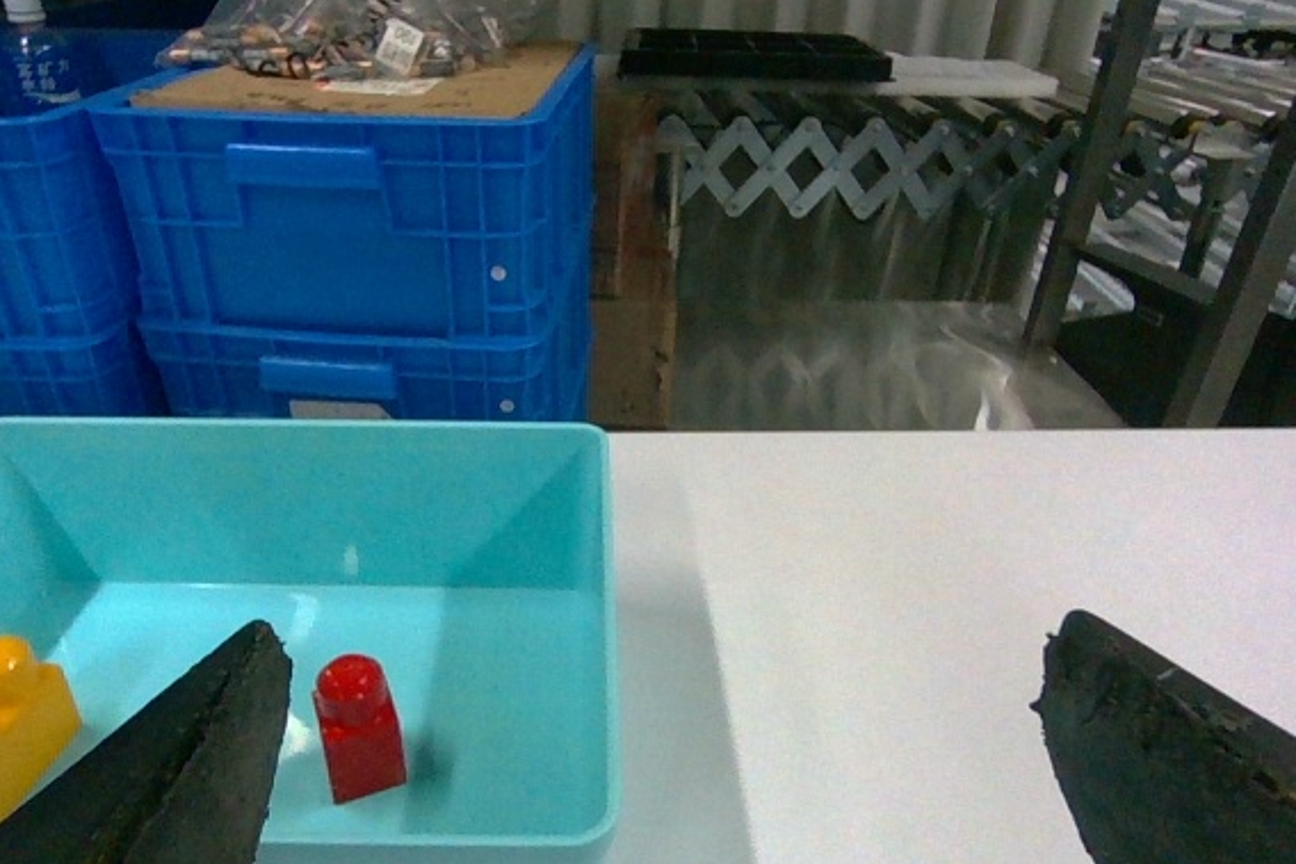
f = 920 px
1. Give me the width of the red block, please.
3.1 cm
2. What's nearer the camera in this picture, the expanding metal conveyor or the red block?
the red block
